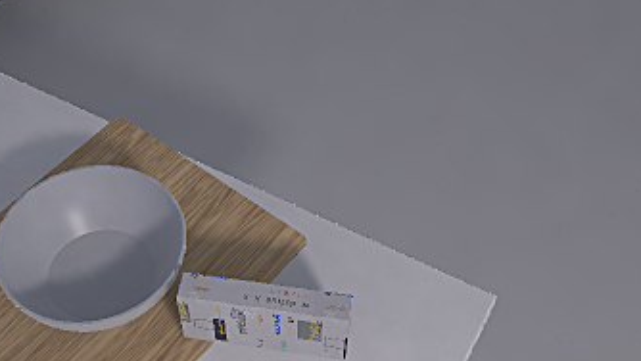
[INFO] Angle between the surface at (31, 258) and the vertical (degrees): 39
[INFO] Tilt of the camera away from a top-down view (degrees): 38
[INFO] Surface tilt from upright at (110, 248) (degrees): 90
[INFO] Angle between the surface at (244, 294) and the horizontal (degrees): 1
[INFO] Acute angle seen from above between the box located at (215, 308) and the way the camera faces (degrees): 84
